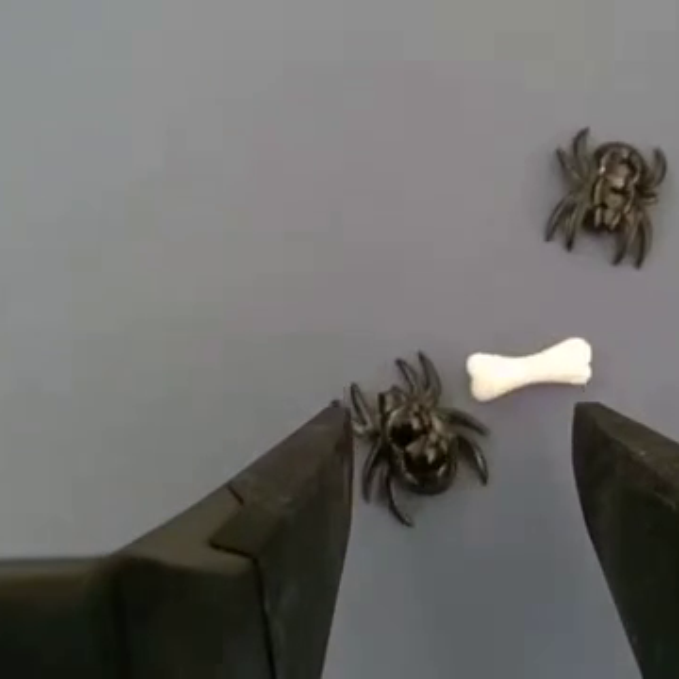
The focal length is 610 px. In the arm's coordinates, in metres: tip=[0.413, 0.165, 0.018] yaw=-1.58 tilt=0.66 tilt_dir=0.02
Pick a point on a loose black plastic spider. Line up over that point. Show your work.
Loose black plastic spider: at (417, 438)
Spot straight below the gripper: (457, 451)
Offset right in the image ≈ -0.008 m
Offset up in the image ≈ 0.003 m
Image right, in the arm's axes = (cos(yaw), sin(yaw)) = (cos(-1.58), sin(-1.58)) = (-0.009, -1.000)
Image up, in the arm's axes = (-sin(yaw), cos(yaw)) = (1.000, -0.009)
Move = offset right × image right + offset up × image up = -0.008 × (-0.009, -1.000) + 0.003 × (1.000, -0.009) = (0.003, 0.008) m
Goal = tip + move = (0.413, 0.165) + (0.003, 0.008) = (0.416, 0.173) m
Length of the move = √(0.003² + 0.008²) = 0.009 m
Lined up before the move (within 0.02 m)? 0.009 < 0.02, so yes
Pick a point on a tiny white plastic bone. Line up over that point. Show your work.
Tiny white plastic bone: at (530, 368)
Spot straight below the gripper: (457, 451)
Offset right in the image ≈ 0.015 m
Offset up in the image ≈ 0.017 m
Image right, in the arm's axes = (cos(yaw), sin(yaw)) = (cos(-1.58), sin(-1.58)) = (-0.009, -1.000)
Image up, in the arm's axes = (-sin(yaw), cos(yaw)) = (1.000, -0.009)
Move = offset right × image right + offset up × image up = 0.015 × (-0.009, -1.000) + 0.017 × (1.000, -0.009) = (0.017, -0.015) m
Goal = tip + move = (0.413, 0.165) + (0.017, -0.015) = (0.430, 0.150) m
Length of the move = √(0.017² + (-0.015)²) = 0.023 m
Lined up before the move (within 0.02 m)? 0.023 ≥ 0.02, so no
